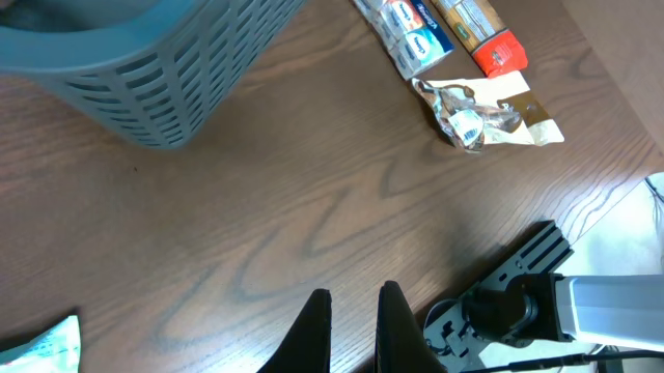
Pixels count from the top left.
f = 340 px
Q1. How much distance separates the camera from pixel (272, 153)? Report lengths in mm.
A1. 443

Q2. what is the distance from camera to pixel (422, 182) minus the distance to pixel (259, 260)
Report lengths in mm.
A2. 87

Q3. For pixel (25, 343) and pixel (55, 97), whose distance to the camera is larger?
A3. pixel (55, 97)

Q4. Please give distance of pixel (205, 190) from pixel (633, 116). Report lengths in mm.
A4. 805

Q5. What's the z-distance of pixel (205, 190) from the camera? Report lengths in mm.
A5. 409

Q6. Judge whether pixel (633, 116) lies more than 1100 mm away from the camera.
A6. No.

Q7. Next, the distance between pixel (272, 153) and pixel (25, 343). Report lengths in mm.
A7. 318

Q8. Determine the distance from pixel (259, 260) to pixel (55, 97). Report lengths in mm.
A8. 303

